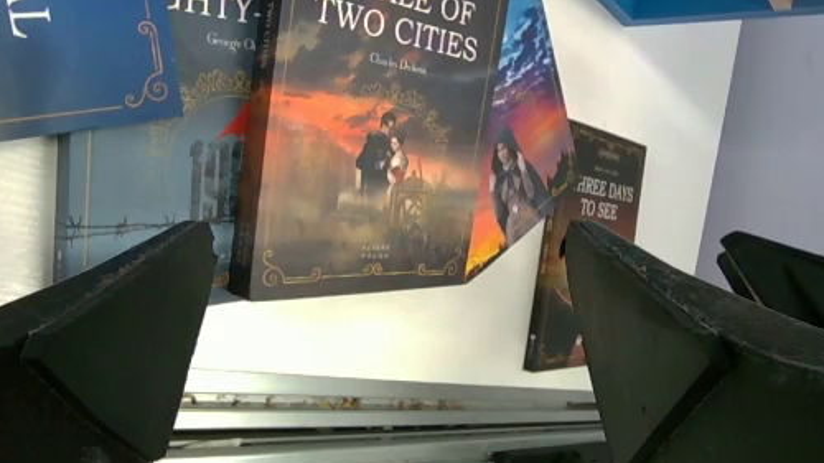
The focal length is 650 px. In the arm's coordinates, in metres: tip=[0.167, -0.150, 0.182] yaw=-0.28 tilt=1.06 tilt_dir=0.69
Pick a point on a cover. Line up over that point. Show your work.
Cover: at (132, 182)
Spot straight below the gripper: (123, 183)
Offset right in the picture: about 0.003 m
Offset up in the picture: about 0.000 m
Picture right, in the arm's axes = (cos(yaw), sin(yaw)) = (cos(-0.28), sin(-0.28)) = (0.961, -0.276)
Picture up, in the arm's axes = (-sin(yaw), cos(yaw)) = (0.276, 0.961)
Move = offset right * picture right + offset up * picture up = 0.003 * (0.961, -0.276) + 0.000 * (0.276, 0.961) = (0.003, -0.001) m
New position = tip + move = (0.167, -0.150) + (0.003, -0.001) = (0.170, -0.151) m
Length of the move = sqrt(0.003^2 + (-0.001)^2) = 0.003 m
Lined up before the move (within 0.02 m)? 0.003 < 0.02, so yes
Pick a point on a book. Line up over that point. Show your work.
Book: at (378, 56)
Spot straight below the gripper: (123, 183)
Offset right in the picture: about 0.119 m
Offset up in the picture: about 0.055 m
Picture right, in the arm's axes = (cos(yaw), sin(yaw)) = (cos(-0.28), sin(-0.28)) = (0.961, -0.276)
Picture up, in the arm's axes = (-sin(yaw), cos(yaw)) = (0.276, 0.961)
Move = offset right * picture right + offset up * picture up = 0.119 * (0.961, -0.276) + 0.055 * (0.276, 0.961) = (0.130, 0.020) m
New position = tip + move = (0.167, -0.150) + (0.130, 0.020) = (0.297, -0.130) m
Length of the move = sqrt(0.130^2 + 0.020^2) = 0.132 m
Lined up before the move (within 0.02 m)? 0.132 >= 0.02, so no
